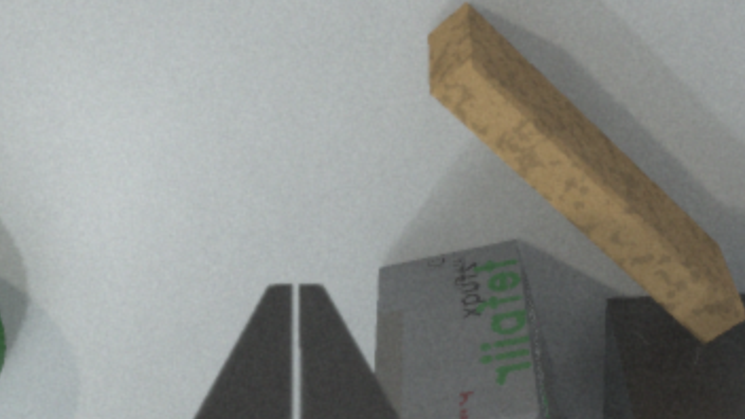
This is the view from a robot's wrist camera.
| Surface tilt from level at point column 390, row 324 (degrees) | 90° |
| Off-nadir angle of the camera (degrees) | 35° |
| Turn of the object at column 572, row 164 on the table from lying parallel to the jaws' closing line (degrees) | 43° |
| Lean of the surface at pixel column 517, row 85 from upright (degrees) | 1° |
